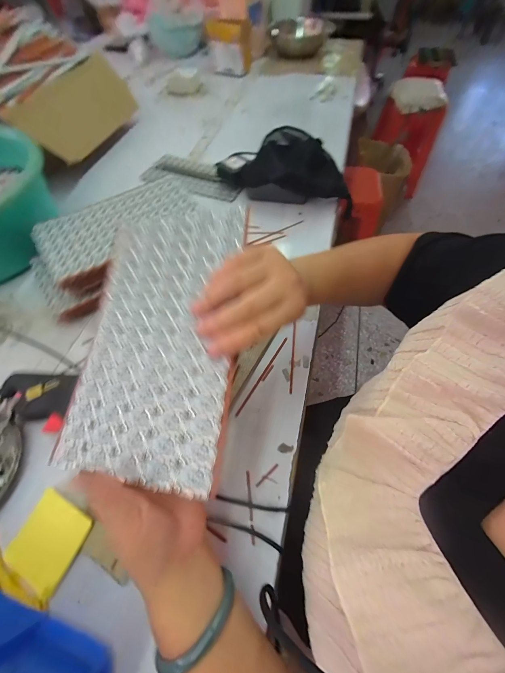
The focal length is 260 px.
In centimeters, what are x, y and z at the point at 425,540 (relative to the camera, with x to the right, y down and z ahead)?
(10.9, 12.8, 16.4)

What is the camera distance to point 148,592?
18.8 cm

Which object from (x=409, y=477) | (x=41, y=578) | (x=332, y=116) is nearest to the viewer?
(x=409, y=477)

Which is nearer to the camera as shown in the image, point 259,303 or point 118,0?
point 259,303

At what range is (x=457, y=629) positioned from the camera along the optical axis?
0.431ft

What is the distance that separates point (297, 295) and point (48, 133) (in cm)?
79.0

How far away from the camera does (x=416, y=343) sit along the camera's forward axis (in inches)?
9.00

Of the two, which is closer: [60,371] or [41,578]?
[41,578]

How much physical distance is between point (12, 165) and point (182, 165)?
0.34m

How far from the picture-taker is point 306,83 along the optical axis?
0.92 meters

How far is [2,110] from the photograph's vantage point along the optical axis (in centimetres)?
52.2

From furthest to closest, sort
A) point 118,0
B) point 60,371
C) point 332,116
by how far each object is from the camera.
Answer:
point 118,0, point 332,116, point 60,371

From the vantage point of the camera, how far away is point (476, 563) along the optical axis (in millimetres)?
143

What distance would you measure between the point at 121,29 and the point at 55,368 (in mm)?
1650

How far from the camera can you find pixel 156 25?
0.93 meters

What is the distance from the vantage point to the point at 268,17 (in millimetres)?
946

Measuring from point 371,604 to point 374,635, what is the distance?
0.50 inches

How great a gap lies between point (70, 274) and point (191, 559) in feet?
1.24

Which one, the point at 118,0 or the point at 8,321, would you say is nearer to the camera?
the point at 8,321

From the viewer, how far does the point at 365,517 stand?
0.20 metres

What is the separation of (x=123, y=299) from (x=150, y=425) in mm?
134

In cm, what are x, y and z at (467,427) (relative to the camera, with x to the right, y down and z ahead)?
(14.5, 6.1, 17.6)

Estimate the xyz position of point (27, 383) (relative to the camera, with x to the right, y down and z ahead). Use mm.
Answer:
(-308, 64, 357)
